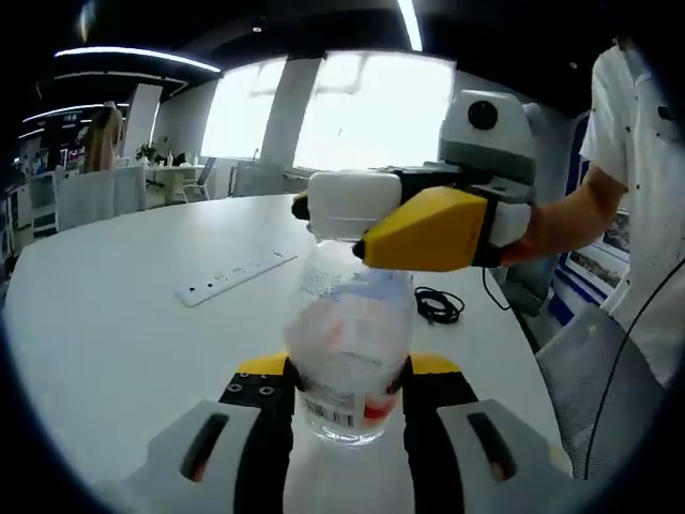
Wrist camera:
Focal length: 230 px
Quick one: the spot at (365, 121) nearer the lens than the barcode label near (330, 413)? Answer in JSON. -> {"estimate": false}
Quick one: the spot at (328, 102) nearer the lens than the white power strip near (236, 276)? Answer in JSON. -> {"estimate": false}
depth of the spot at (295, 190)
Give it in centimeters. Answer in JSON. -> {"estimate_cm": 235.0}
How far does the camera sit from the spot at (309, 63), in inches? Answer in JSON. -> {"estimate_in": 89.8}
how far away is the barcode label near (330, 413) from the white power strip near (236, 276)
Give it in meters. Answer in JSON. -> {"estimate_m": 0.341}
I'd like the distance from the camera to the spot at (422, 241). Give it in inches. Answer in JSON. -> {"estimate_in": 2.4}
